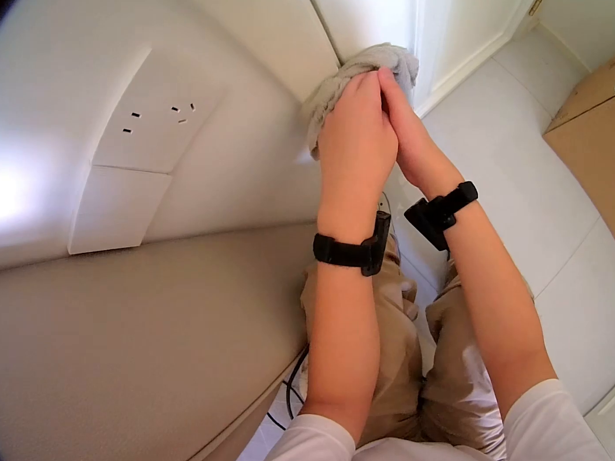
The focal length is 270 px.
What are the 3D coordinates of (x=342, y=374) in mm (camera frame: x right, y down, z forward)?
(34, 156, 259)

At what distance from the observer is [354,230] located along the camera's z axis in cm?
23.8

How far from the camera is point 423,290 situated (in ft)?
2.836

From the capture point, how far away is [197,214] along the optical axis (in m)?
0.274

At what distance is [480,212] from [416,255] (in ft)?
2.008

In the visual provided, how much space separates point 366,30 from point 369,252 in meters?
0.287

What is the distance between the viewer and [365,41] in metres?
0.277

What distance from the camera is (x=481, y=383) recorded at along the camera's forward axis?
0.276 m

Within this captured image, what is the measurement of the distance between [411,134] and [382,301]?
0.200 metres

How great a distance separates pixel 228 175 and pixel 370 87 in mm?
174

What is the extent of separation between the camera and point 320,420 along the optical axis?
0.803 ft

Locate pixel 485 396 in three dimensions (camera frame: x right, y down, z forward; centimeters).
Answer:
(24.9, 24.2, 26.9)

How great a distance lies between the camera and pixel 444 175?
248 millimetres

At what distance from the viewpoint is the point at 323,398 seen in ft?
0.874

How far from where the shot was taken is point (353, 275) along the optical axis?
0.246 m

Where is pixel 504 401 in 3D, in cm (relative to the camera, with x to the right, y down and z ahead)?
(21.0, 19.0, 19.0)
